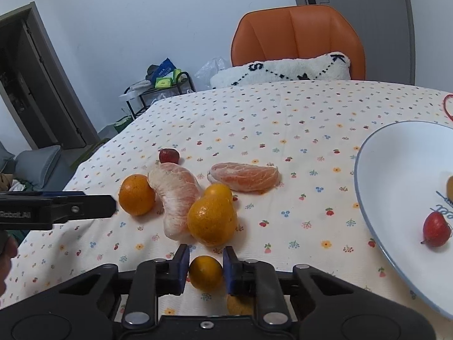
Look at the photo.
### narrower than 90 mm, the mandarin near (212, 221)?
yes

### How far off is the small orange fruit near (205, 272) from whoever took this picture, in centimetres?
12.3 cm

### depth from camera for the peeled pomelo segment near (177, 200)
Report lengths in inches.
8.2 in

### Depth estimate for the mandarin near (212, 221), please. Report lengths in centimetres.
17.0 cm

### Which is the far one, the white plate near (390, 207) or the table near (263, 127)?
the table

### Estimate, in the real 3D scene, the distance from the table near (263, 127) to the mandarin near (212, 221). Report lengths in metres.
0.186 m

